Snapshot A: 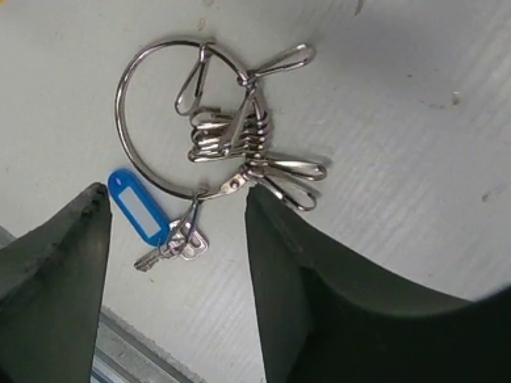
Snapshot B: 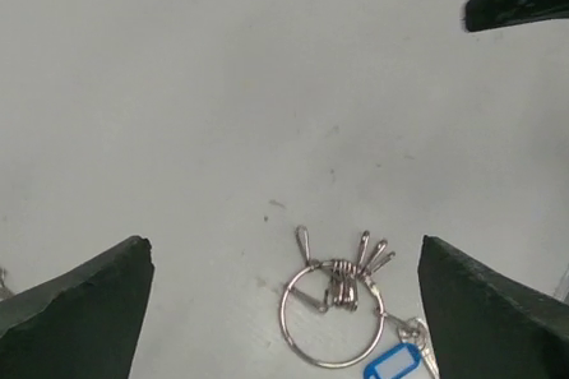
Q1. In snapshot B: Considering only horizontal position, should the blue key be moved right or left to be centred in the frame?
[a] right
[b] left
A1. b

